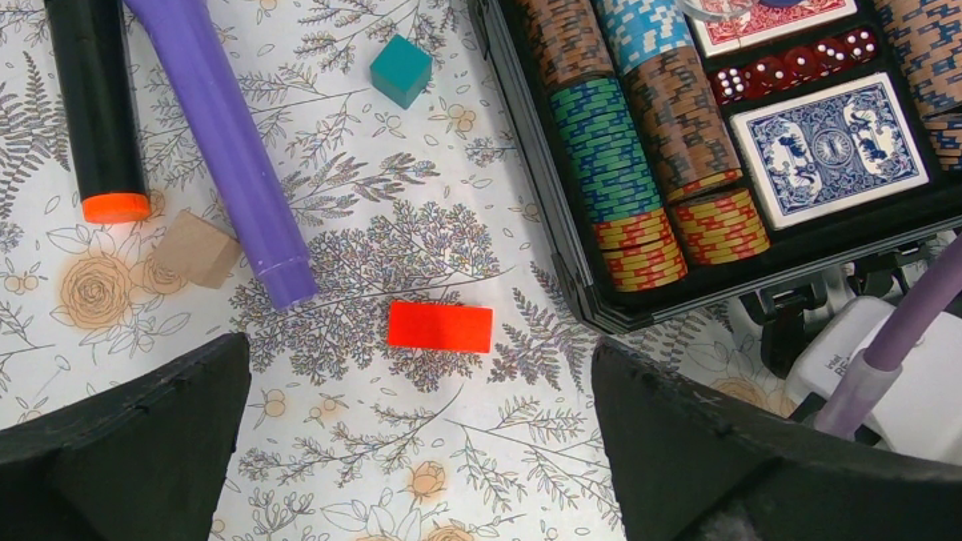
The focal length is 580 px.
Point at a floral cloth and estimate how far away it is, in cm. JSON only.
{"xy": [419, 468], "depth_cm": 31.4}
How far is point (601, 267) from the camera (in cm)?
29.1
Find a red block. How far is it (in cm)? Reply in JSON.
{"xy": [431, 327], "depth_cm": 30.7}
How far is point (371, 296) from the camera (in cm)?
32.3
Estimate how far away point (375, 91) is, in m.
0.336
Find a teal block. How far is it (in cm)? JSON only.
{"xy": [403, 64], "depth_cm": 31.2}
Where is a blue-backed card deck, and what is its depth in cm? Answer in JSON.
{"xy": [830, 153], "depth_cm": 30.7}
